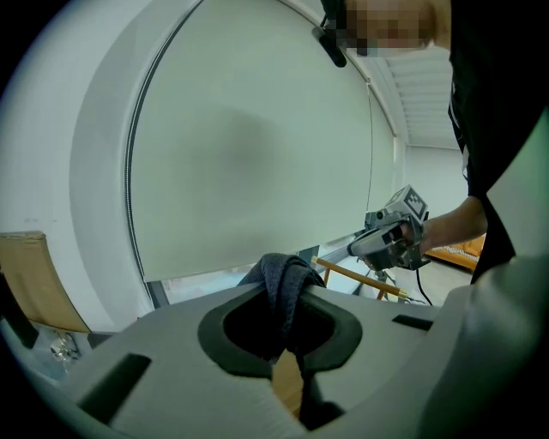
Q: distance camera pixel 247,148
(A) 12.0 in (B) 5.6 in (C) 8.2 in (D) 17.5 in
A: D
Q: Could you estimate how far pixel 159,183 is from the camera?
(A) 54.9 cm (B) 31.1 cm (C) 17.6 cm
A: B
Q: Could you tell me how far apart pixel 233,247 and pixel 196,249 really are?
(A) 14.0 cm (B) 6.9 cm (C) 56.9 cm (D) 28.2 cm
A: A
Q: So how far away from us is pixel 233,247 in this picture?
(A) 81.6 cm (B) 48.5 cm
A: B
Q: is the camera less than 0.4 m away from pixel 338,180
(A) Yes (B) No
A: B
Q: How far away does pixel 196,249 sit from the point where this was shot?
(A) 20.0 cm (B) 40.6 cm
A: B
